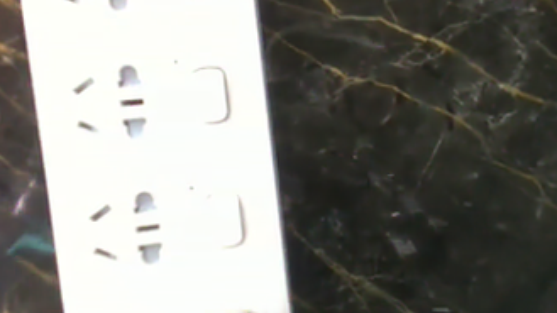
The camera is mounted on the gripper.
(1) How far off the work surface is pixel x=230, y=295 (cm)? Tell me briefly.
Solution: Its height is 2.9 centimetres.
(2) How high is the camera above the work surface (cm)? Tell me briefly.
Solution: It's 28.3 centimetres up.
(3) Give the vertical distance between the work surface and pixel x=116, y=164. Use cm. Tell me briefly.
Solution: Its height is 2.9 centimetres.
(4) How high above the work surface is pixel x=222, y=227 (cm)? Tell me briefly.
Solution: Its height is 2.9 centimetres.
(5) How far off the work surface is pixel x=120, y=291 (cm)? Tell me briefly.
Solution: Its height is 2.9 centimetres.
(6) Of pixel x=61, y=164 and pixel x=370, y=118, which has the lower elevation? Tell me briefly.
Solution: It's pixel x=370, y=118.
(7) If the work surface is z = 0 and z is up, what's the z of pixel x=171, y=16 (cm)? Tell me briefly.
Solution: It's 2.9 centimetres up.
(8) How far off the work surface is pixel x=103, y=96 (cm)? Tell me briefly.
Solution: Its height is 2.9 centimetres.
